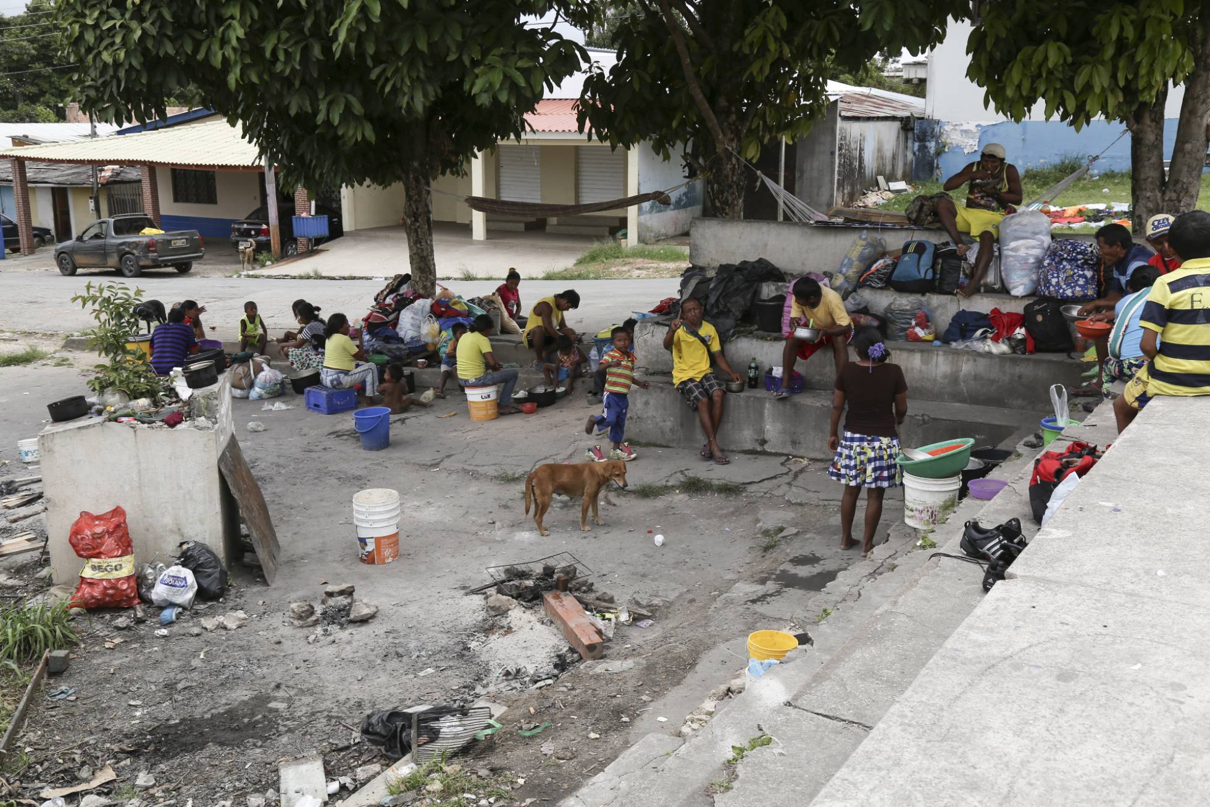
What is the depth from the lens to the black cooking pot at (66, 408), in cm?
766.8
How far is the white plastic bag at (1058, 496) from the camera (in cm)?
498.0
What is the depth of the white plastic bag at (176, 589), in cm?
722.7
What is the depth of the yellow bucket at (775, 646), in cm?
520.7
